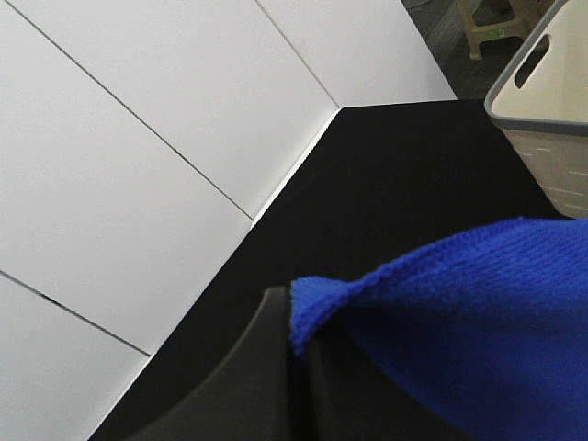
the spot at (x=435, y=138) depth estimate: 77.4 cm
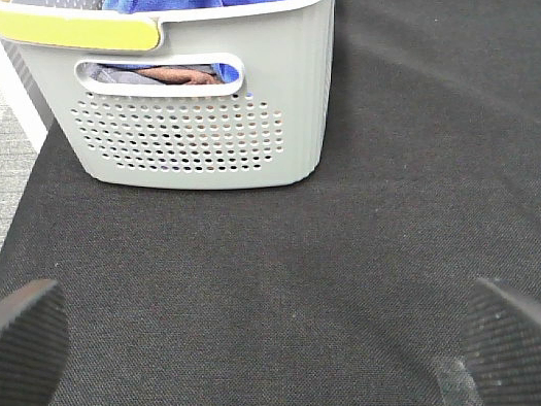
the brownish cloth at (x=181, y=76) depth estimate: 48.7 cm
